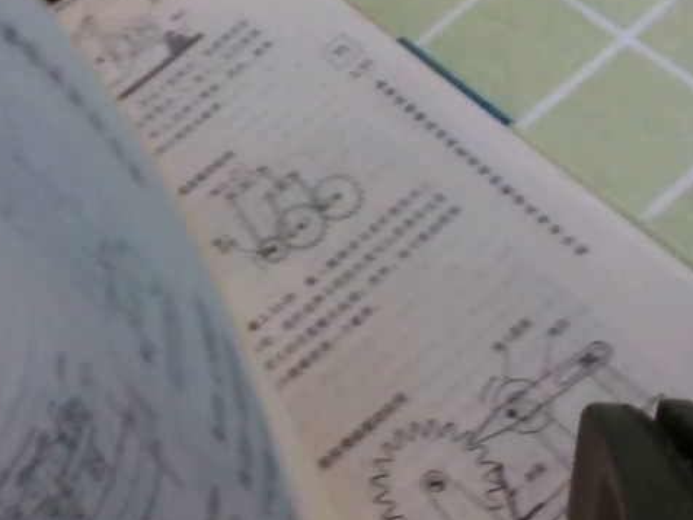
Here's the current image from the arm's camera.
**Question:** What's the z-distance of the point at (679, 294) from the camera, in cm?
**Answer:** about 20.0 centimeters

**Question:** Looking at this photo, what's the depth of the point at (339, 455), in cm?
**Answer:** about 19.4 centimeters

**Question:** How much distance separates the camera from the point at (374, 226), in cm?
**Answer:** about 21.9 centimeters

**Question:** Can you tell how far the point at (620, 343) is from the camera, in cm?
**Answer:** about 19.7 centimeters

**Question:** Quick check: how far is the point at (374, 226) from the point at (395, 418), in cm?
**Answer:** about 4.9 centimeters

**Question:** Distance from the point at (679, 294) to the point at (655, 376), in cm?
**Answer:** about 2.0 centimeters

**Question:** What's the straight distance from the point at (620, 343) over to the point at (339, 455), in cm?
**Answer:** about 6.6 centimeters

